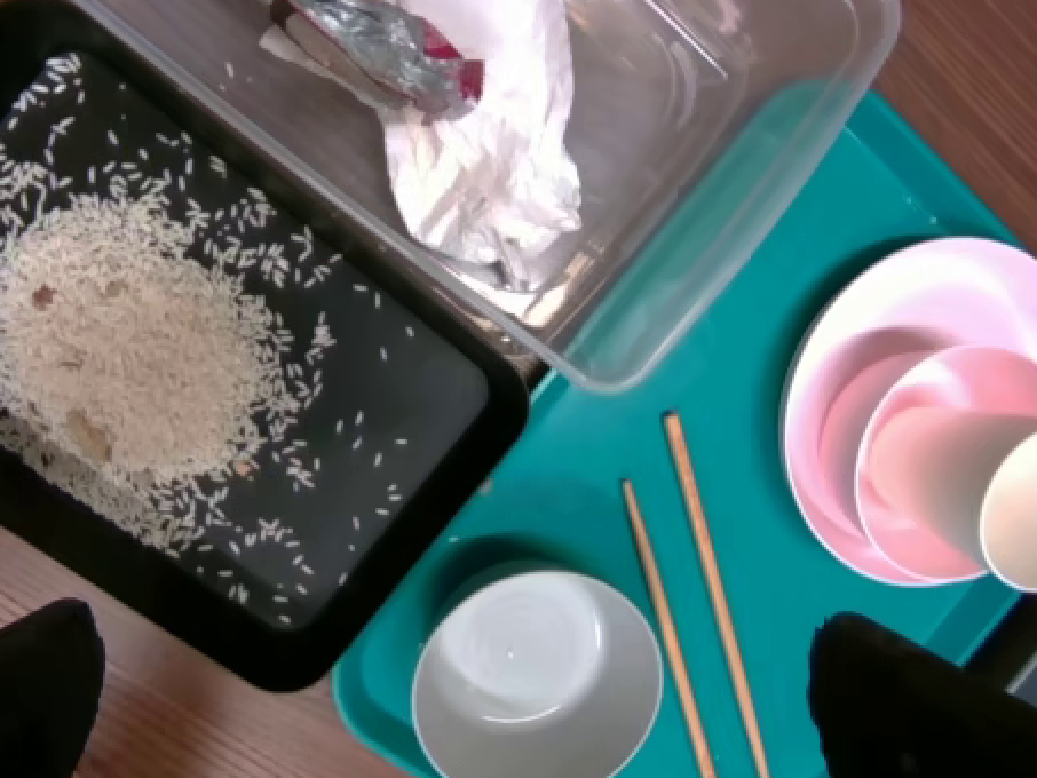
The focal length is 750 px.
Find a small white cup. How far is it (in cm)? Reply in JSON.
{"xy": [1015, 483], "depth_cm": 31.7}
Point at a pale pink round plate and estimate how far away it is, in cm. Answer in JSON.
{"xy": [958, 294], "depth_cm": 39.2}
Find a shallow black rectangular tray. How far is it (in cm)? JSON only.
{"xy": [33, 30], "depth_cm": 31.2}
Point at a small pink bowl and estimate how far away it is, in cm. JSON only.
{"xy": [985, 378], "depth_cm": 36.7}
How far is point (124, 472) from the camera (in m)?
0.345
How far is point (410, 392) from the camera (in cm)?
36.3
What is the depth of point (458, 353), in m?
0.364
